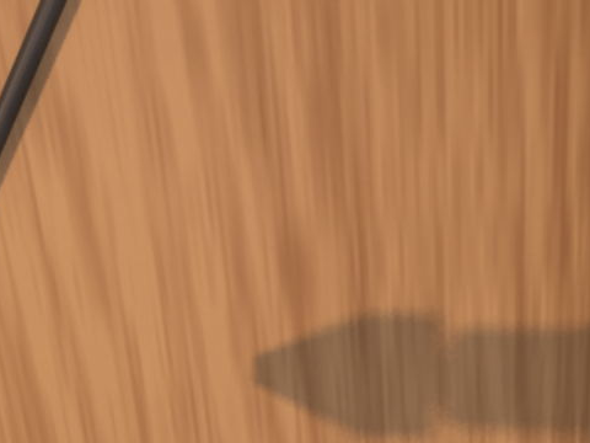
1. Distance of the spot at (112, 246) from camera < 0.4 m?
yes
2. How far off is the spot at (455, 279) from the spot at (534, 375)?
0.042 m
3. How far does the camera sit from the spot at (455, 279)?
0.208 m
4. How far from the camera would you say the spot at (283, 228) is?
0.199 m
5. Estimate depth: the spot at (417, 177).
0.198 m
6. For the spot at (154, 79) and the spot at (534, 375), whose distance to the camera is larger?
the spot at (534, 375)
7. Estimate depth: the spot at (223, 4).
0.182 m
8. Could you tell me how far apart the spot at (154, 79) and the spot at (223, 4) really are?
0.027 m
